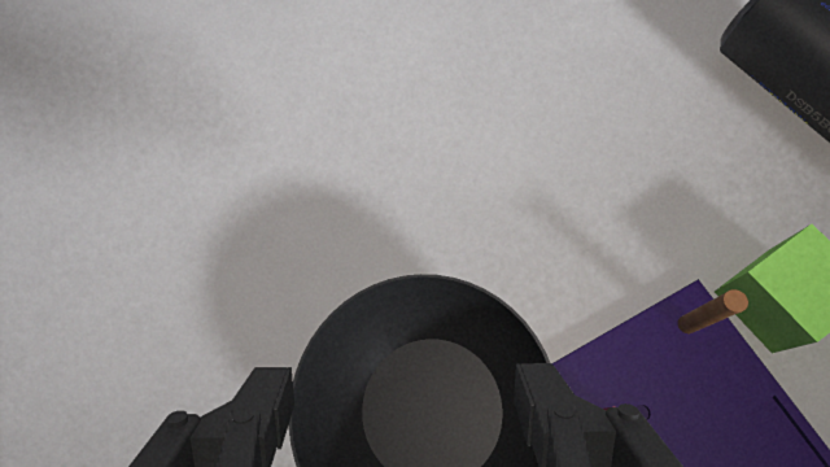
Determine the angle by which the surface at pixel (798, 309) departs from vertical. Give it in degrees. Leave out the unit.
89
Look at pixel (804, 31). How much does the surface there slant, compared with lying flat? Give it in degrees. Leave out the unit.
33
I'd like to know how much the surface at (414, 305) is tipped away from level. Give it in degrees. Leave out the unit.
67
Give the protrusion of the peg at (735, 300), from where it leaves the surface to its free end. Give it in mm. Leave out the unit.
55
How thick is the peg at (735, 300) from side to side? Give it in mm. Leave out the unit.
9
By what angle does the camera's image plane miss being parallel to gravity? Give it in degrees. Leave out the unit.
70
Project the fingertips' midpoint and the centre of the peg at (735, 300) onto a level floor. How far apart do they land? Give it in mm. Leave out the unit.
132
